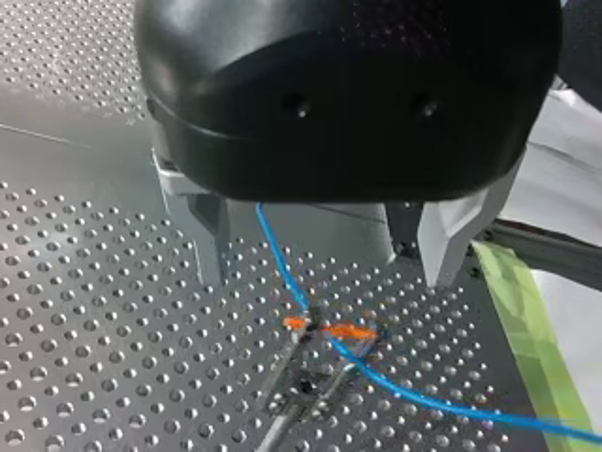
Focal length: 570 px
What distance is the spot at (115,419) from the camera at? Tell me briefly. It's about 12.6 inches away.
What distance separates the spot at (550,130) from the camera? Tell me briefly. Close to 33.2 inches.
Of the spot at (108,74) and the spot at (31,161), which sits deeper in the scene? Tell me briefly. The spot at (108,74) is the more distant one.
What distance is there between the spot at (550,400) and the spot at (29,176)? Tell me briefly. Approximately 17.1 inches.
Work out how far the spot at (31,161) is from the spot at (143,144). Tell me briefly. The distance is about 3.8 inches.
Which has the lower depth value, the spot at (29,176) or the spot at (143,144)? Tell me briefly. It's the spot at (29,176).
